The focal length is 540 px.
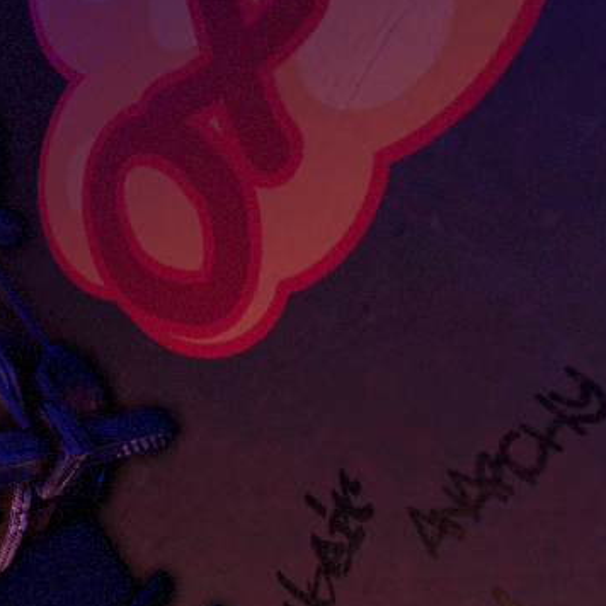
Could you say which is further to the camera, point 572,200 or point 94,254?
point 94,254

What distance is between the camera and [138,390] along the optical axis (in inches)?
144

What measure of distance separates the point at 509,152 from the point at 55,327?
3333 mm

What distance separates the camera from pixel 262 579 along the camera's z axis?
313 cm

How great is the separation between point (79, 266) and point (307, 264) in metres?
1.91

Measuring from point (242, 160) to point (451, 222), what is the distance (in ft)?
4.39

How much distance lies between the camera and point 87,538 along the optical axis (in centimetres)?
360

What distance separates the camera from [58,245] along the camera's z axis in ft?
13.5

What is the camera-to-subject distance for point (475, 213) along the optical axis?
273 centimetres

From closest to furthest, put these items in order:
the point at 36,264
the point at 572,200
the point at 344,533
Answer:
the point at 572,200
the point at 344,533
the point at 36,264

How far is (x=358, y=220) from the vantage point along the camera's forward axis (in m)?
3.01

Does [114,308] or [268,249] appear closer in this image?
[268,249]

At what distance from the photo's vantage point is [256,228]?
3303 mm

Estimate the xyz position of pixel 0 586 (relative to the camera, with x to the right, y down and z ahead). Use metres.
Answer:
(-1.78, 1.67, 2.95)

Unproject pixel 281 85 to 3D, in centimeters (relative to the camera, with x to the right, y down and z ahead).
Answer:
(-14, -125, 328)

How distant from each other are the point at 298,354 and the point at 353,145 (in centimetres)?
118

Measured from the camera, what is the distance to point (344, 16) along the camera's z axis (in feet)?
10.3

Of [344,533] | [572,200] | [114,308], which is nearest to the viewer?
[572,200]

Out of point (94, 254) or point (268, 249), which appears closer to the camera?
point (268, 249)

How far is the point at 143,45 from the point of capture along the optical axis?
3815 millimetres

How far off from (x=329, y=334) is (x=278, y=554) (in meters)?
1.33

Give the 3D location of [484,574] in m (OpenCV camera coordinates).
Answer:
(0.86, 1.31, 2.58)

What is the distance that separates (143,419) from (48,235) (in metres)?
1.83
